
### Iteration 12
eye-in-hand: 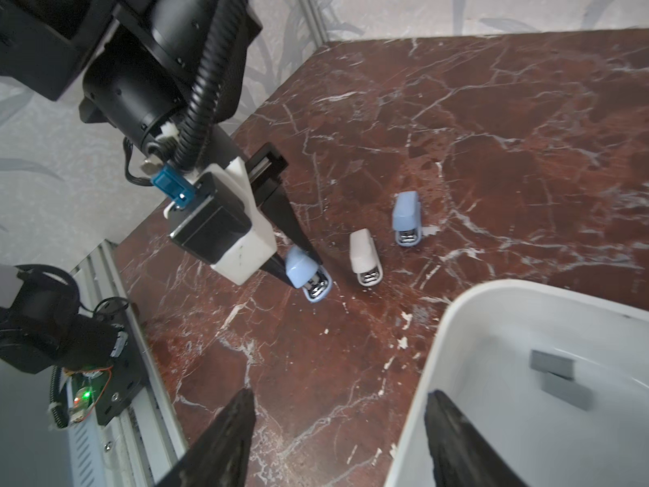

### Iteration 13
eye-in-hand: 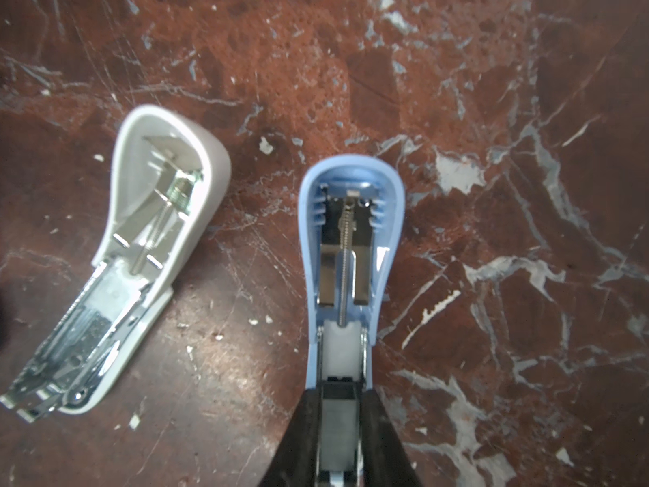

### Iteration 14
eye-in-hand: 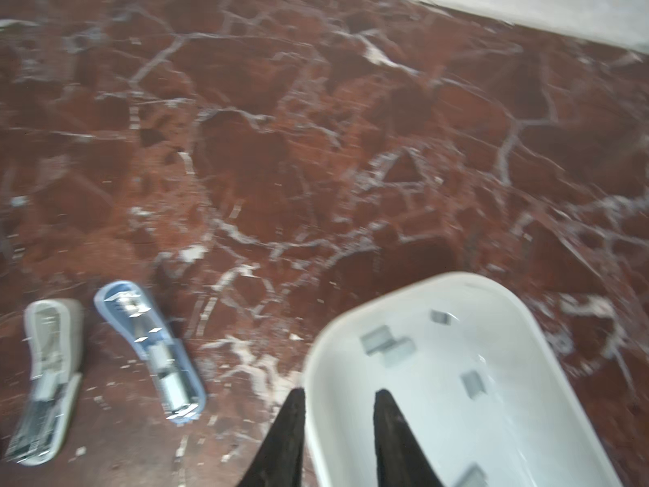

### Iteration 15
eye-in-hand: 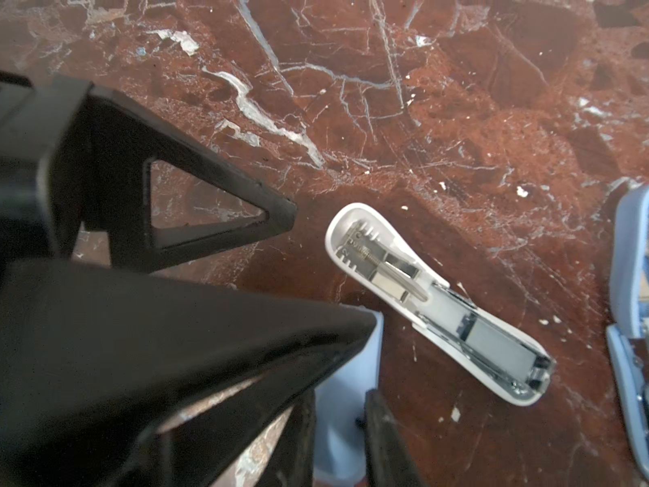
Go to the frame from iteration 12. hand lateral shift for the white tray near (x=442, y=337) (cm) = right 8
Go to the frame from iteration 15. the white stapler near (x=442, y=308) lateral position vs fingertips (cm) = right 5
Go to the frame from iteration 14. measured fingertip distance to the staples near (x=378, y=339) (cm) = 15
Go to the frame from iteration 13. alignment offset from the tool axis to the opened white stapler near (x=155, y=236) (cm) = left 6, then up 5
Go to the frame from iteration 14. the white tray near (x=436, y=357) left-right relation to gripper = right
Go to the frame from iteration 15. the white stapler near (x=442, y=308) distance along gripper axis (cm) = 4
